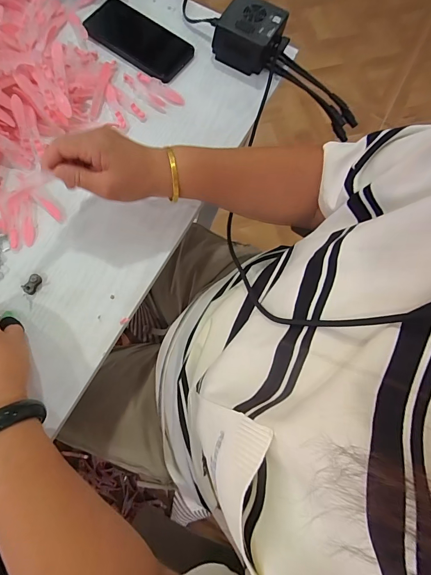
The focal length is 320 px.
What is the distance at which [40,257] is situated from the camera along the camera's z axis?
0.35m

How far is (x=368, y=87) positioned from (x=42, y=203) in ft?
5.67

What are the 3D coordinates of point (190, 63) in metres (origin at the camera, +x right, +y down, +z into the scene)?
(-0.041, -0.325, 0.450)

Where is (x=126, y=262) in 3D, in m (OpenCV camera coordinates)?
(-0.110, -0.032, 0.369)

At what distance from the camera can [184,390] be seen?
1.234ft

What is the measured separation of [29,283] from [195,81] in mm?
356

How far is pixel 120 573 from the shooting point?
23.0 cm

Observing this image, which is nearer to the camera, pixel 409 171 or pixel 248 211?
pixel 409 171

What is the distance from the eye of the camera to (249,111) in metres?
0.45

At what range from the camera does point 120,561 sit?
0.24 meters

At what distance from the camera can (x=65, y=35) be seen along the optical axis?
1.390 ft

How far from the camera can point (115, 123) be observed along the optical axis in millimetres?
398

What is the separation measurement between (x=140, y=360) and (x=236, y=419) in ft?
1.01

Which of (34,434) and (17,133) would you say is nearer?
(34,434)

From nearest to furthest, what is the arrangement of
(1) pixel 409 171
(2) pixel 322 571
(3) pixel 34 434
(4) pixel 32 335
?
1. (2) pixel 322 571
2. (3) pixel 34 434
3. (1) pixel 409 171
4. (4) pixel 32 335

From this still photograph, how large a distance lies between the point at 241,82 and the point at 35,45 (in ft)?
0.98

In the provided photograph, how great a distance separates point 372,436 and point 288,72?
47.5 centimetres

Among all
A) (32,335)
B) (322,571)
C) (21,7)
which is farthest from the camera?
(21,7)

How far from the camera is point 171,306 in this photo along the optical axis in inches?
21.39

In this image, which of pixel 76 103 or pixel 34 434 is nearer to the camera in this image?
pixel 34 434

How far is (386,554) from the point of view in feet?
0.54

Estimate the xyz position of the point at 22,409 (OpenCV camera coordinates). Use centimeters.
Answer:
(-16.2, 10.1, 24.8)

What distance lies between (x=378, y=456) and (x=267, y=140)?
1.50 meters
